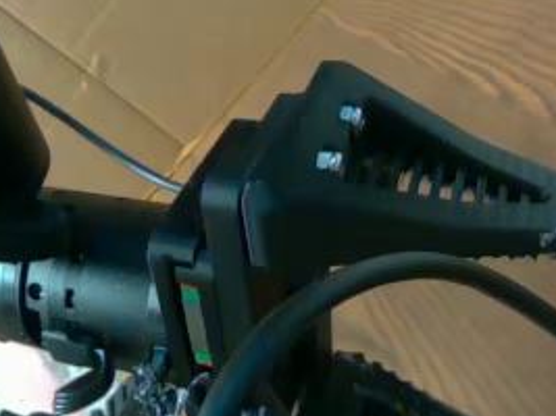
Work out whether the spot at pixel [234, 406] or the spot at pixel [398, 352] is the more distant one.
the spot at pixel [398, 352]
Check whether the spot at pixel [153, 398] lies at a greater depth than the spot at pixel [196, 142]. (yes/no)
no
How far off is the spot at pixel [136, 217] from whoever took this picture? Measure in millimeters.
206mm
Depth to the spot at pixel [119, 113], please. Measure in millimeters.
919mm
